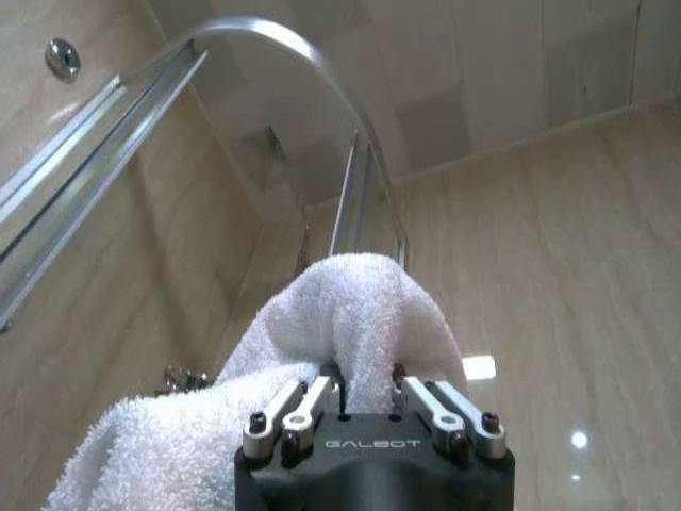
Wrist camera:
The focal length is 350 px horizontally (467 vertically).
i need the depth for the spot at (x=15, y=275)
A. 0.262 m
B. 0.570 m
B. 0.570 m
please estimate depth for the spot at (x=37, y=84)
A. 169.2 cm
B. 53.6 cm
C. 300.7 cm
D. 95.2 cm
D. 95.2 cm
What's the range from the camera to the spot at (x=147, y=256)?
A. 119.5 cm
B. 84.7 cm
A. 119.5 cm
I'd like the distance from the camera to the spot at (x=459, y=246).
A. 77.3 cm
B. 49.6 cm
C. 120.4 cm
C. 120.4 cm
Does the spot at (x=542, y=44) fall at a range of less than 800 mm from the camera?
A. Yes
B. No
B. No
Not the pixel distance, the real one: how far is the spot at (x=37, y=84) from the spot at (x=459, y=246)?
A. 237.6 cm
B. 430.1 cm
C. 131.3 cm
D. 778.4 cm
C. 131.3 cm
